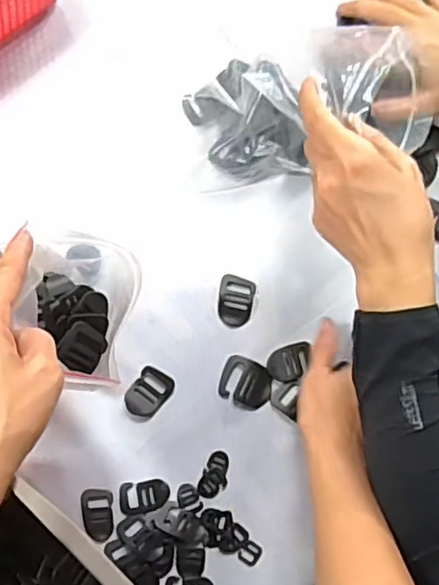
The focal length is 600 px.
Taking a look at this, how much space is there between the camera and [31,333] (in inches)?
12.73

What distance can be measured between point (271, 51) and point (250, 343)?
268 millimetres

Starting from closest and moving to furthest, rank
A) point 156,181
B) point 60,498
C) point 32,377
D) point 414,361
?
1. point 32,377
2. point 414,361
3. point 60,498
4. point 156,181

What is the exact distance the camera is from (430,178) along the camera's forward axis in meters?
0.606

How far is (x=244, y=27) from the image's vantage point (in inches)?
23.87

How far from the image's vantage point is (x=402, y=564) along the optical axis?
0.387 m

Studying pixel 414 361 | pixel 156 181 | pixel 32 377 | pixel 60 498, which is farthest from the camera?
pixel 156 181

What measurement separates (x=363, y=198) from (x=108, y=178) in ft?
0.798

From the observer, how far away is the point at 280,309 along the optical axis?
543 mm

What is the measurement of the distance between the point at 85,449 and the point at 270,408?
16.3 centimetres

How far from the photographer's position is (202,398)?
1.674 ft

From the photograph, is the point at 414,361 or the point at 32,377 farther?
the point at 414,361

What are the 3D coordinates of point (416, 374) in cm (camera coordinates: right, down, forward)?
(12.9, 5.8, 41.1)

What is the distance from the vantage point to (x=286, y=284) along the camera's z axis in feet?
1.813

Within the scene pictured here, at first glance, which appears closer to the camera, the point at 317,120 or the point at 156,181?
the point at 317,120

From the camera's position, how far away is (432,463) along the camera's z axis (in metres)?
0.413

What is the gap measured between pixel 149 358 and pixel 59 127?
22.0 cm

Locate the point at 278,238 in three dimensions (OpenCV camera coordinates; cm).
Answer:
(5.0, -4.3, 56.6)

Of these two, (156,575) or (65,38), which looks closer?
(156,575)

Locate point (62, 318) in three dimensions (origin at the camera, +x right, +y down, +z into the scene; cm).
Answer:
(-11.2, 2.1, 42.4)

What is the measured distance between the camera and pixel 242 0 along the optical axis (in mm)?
617

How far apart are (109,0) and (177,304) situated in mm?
284

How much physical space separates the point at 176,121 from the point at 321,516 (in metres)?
0.362
